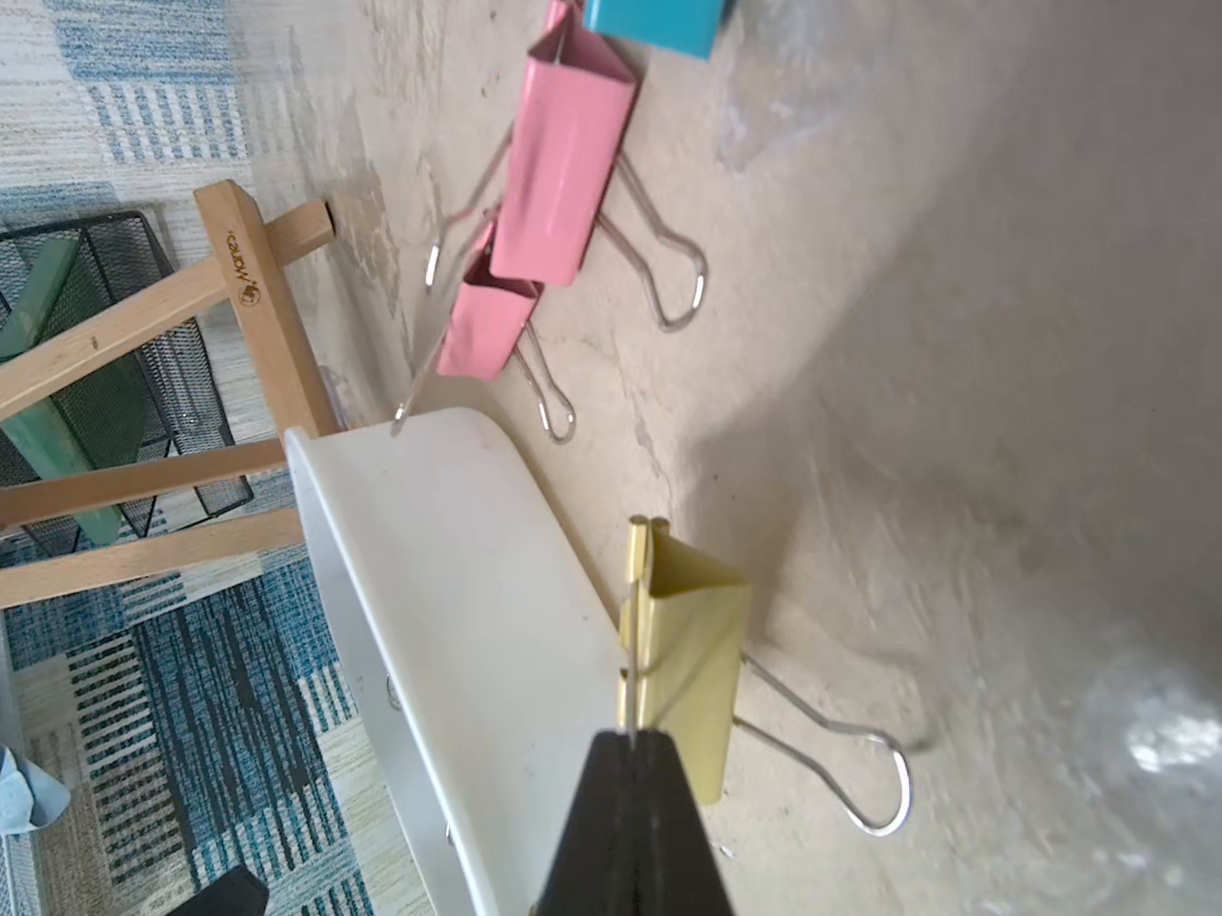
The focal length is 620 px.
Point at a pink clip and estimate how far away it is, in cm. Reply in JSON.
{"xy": [579, 88], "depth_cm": 11.3}
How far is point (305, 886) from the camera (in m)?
0.679
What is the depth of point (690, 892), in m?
0.065
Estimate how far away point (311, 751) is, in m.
0.740
